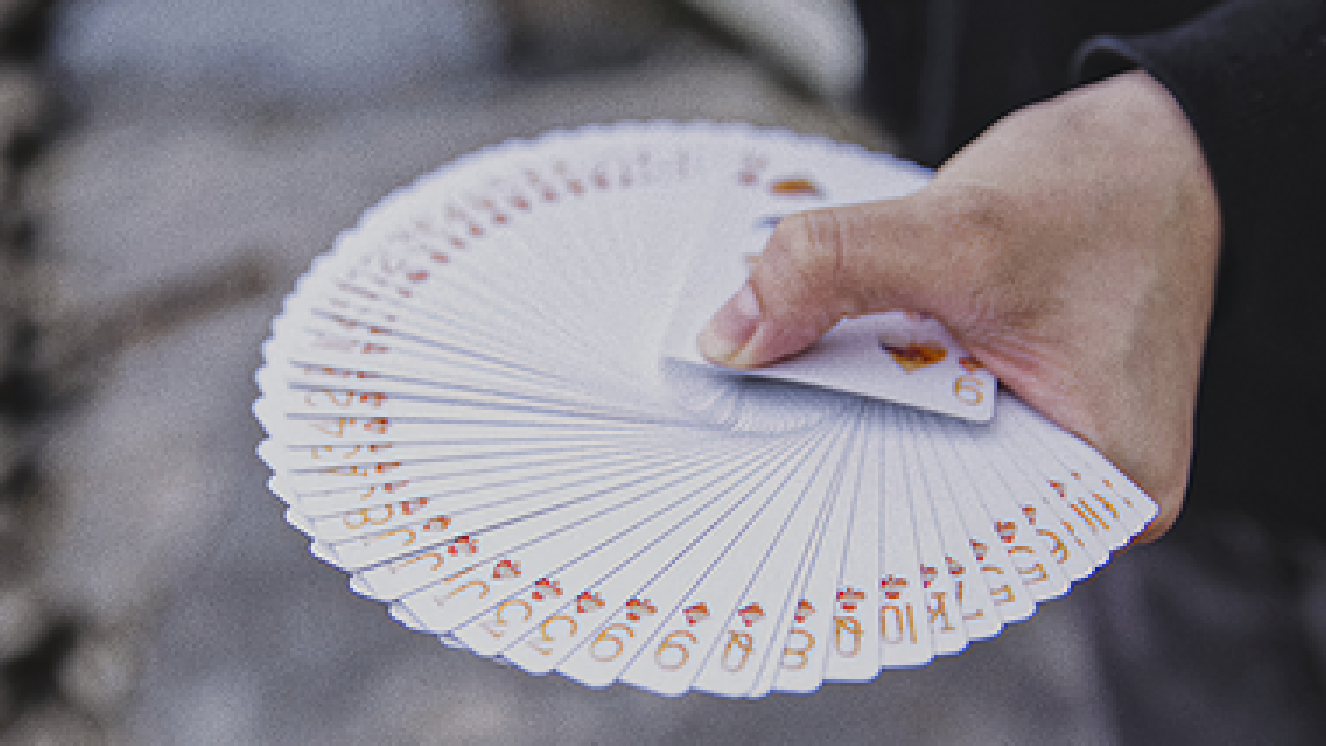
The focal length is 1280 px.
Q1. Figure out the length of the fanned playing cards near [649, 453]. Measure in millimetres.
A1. 163 mm

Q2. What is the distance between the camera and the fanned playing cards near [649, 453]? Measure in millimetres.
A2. 236 mm

